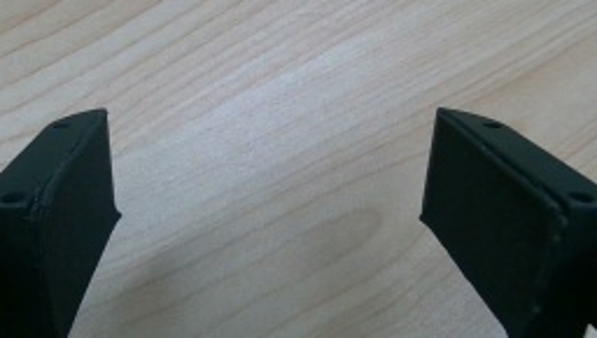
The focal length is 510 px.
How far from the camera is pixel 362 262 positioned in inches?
4.83

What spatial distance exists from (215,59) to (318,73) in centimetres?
3.0

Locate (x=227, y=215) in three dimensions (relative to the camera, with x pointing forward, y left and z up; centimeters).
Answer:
(12.3, 1.8, -1.1)

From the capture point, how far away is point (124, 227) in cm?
11.8

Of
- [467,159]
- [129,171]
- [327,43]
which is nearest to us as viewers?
[467,159]

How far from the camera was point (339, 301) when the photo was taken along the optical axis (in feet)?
0.386

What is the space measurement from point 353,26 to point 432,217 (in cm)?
6.9

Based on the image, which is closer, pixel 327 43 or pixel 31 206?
pixel 31 206

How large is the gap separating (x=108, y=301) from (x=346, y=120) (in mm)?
77

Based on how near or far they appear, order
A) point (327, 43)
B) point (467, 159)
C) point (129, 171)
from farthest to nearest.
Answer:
point (327, 43) → point (129, 171) → point (467, 159)

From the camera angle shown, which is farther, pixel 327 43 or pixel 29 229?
pixel 327 43

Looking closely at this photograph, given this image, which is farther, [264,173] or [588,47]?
[588,47]

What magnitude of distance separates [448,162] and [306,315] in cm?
4.6

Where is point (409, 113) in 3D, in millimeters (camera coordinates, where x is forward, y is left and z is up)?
(145, -30, 16)

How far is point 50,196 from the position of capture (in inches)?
2.66

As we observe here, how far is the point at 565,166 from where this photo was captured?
0.272 feet

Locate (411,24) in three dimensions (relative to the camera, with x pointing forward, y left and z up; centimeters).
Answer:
(16.2, -3.5, 4.5)

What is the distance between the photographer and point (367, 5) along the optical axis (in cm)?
16.3

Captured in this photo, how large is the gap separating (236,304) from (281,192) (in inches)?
1.17

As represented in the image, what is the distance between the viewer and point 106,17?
14.8 centimetres

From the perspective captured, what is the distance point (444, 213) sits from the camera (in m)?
0.101

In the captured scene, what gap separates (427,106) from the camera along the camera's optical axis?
0.483 feet

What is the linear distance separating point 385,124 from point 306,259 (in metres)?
0.045
